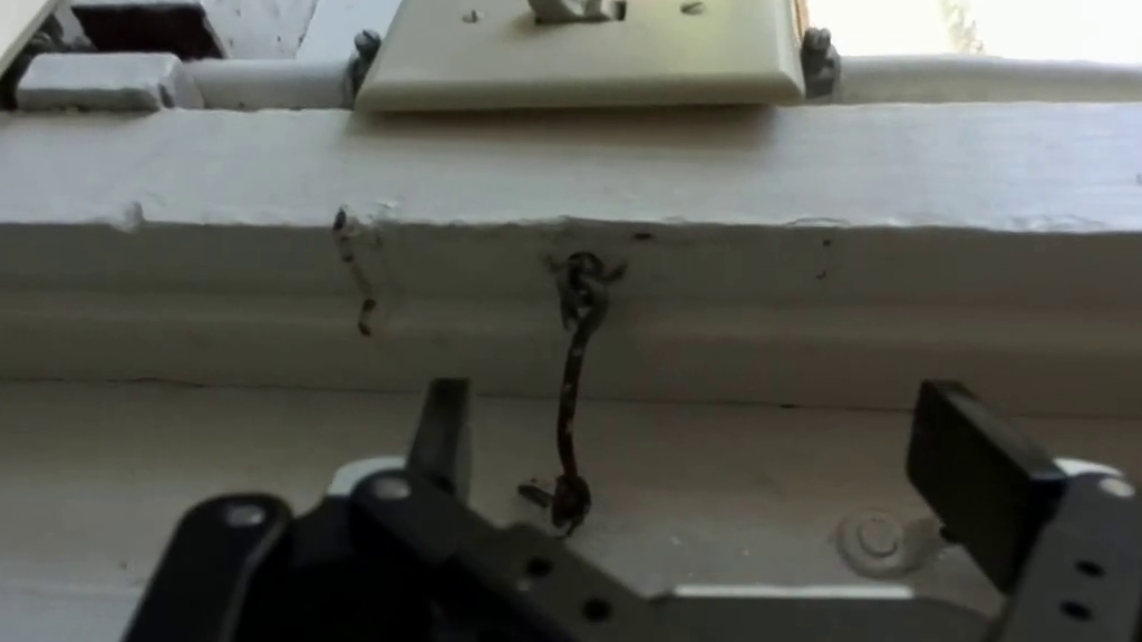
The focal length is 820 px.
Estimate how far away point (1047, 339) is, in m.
0.196
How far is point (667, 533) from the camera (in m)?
0.206
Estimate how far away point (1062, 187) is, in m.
0.184
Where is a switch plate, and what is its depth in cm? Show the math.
Location: (699, 48)
Edges: (382, 44), (796, 27)
Apparent span = sqrt((796 - 382)^2 + (44 - 27)^2) = 414 px
Actual span ≈ 10.9 cm
Distance from the camera = focal length * actual span / apparent span = 820 * 10.9 / 414 = 21.6 cm
